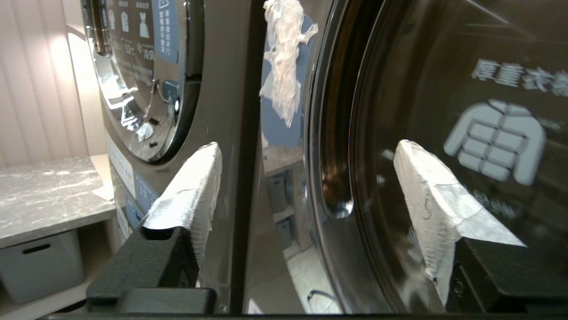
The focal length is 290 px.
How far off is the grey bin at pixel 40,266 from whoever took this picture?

roughly 41.3 inches

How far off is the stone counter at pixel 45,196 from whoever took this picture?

roughly 41.8 inches

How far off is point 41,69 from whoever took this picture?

roughly 44.4 inches

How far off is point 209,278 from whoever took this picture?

roughly 20.3 inches

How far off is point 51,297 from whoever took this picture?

roughly 44.6 inches

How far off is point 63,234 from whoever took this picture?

roughly 41.1 inches

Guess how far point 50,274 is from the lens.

roughly 42.6 inches

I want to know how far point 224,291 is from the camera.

roughly 20.3 inches

